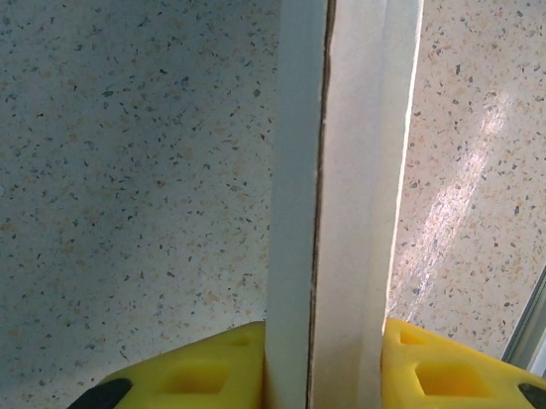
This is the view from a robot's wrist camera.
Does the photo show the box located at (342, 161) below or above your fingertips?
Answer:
The box located at (342, 161) appears above the fingertips in the photo.
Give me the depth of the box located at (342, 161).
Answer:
Roughly 2.7 inches.
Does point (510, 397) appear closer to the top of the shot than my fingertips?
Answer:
No.
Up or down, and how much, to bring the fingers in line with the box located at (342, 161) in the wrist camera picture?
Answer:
Around 1.9 inches up, I think.
